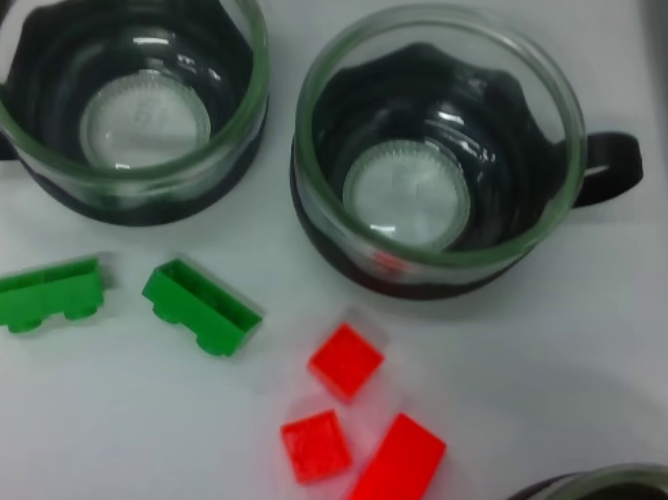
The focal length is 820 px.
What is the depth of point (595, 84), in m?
0.27
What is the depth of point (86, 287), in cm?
22.8
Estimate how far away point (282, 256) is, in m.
0.25
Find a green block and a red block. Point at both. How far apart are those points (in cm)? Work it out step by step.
Green block: at (184, 296), depth ~ 22.8 cm
Red block: at (387, 493), depth ~ 21.7 cm
Difference in the image plane ~ 7.5 cm
Depth difference = 22.8 - 21.7 = 1.1 cm
Distance = sqrt(difference in the image plane**2 + depth difference**2) = sqrt(7.5**2 + 1.1**2) = 7.6 cm
